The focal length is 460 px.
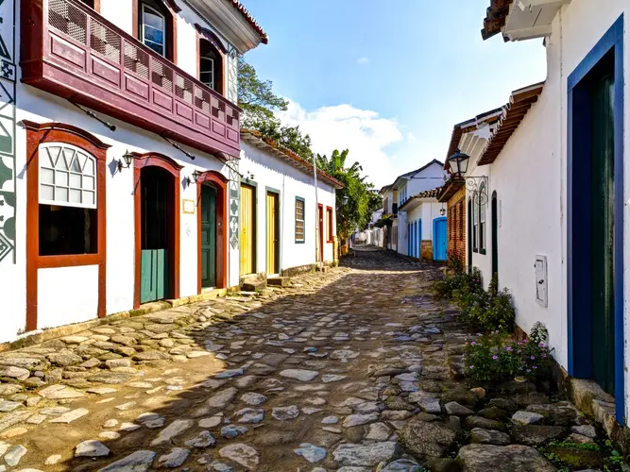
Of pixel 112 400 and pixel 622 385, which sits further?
pixel 112 400

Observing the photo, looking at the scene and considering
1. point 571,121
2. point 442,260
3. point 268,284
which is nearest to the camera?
point 571,121

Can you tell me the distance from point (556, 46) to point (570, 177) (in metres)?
1.26

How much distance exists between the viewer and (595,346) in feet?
11.0

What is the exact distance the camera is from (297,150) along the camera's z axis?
27.2 metres

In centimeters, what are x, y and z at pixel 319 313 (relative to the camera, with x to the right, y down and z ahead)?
(8, 144, 857)

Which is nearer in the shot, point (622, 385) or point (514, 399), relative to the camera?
point (622, 385)

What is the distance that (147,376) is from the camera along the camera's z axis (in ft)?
15.6

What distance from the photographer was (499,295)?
7.12m

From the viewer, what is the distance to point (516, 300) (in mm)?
6033

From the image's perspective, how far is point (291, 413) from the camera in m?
3.70

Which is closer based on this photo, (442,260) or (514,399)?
(514,399)

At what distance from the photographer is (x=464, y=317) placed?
6.83 m

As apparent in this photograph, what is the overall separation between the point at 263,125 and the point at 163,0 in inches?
718

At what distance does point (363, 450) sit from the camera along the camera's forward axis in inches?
118

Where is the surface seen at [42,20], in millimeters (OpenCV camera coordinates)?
(-3123, -2477, 5248)

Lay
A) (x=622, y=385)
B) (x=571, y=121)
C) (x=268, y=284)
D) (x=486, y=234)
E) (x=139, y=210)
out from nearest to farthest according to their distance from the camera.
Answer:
(x=622, y=385) → (x=571, y=121) → (x=139, y=210) → (x=486, y=234) → (x=268, y=284)

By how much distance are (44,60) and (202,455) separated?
4.73m

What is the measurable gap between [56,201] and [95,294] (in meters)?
1.39

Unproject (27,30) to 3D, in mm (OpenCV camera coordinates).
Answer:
(-3294, -2356, 5241)

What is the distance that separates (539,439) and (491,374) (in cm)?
106

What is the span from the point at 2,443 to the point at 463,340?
479cm

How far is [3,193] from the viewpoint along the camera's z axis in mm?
4965
